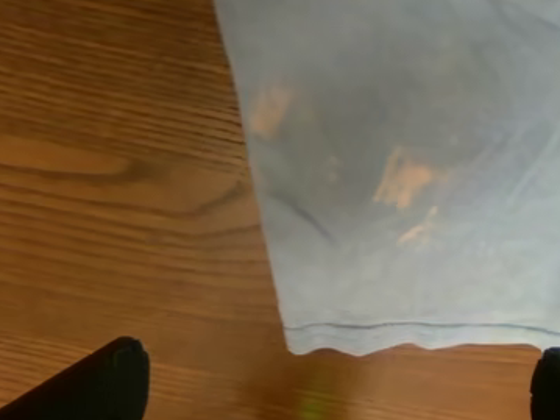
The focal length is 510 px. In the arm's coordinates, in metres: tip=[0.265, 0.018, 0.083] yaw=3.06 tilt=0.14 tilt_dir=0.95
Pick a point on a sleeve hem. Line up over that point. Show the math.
Sleeve hem: pixel (498, 216)
Spot straight below the gripper: (361, 136)
Gap right in the picture ≈ 0.051 m
Gap up in the picture ≈ -0.031 m
Picture right, in the arm's axes = (cos(yaw), sin(yaw)) = (cos(3.06), sin(3.06)) = (-0.997, 0.082)
Picture up, in the arm's axes = (-sin(yaw), cos(yaw)) = (-0.082, -0.997)
Move = gap right × picture right + gap up × picture up = 0.051 × (-0.997, 0.082) + (-0.031) × (-0.082, -0.997) = (-0.048, 0.035) m
Goal = tip + move = (0.265, 0.018) + (-0.048, 0.035) = (0.217, 0.053) m
Length of the move = √((-0.048)² + 0.035²) = 0.059 m
Lined up to begin with (within 0.02 m)? 0.059 ≥ 0.02, so no
